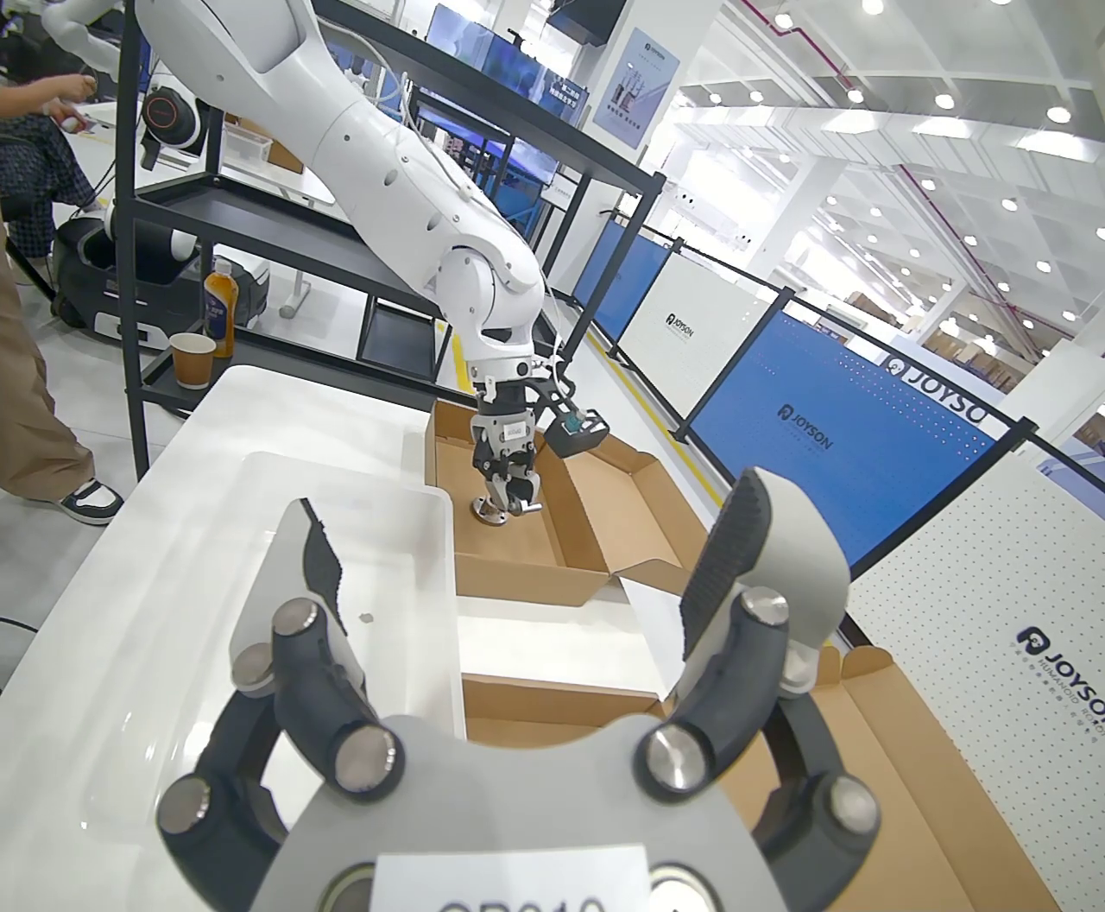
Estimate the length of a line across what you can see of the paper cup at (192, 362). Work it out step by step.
Actual size: about 10.0 cm
Edge pixels: (192, 333), (192, 389)
Size in the image = 389 - 333 = 56 px
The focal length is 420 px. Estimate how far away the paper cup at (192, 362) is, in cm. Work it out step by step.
Depth = focal length * actual size / size in the image = 420 * 10.0 / 56 = 75.0 cm
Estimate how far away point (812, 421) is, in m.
2.058
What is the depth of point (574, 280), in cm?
349.5
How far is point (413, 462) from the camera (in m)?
0.553
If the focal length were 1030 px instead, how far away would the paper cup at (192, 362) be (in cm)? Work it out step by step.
Depth = focal length * actual size / size in the image = 1030 * 10.0 / 56 = 183.9 cm
